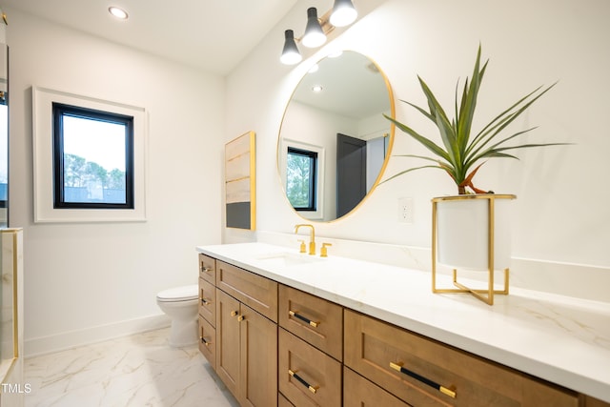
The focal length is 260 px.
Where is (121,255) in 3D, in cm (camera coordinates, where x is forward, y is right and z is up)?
(236, -166, -48)

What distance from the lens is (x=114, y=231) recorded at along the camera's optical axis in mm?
2332

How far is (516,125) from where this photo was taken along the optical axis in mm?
921

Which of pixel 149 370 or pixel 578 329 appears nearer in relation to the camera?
pixel 578 329

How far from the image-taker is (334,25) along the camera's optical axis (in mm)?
1433

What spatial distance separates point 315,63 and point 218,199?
1797 millimetres

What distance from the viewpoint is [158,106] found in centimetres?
255

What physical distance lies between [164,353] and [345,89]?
7.74 feet

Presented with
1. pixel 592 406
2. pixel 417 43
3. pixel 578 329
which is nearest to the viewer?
pixel 592 406

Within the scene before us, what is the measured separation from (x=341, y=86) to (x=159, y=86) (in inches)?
77.9

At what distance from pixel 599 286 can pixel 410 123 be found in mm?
852

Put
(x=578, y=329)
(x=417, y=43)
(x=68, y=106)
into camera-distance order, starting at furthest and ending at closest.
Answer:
(x=68, y=106) → (x=417, y=43) → (x=578, y=329)

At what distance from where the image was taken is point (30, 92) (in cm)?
202

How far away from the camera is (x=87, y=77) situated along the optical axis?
2229 mm

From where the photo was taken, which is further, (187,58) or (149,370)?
(187,58)

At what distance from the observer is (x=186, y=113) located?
8.89 feet

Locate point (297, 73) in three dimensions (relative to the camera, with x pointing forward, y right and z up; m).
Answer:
(1.92, -0.05, 0.96)

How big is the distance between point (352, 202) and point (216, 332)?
1142 millimetres

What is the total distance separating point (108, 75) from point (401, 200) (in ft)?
8.89

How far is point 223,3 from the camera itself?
6.27 ft

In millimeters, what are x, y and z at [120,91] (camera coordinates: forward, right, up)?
(2367, -1680, 1016)

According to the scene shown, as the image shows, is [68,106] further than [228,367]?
Yes

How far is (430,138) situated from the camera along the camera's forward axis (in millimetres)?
1140
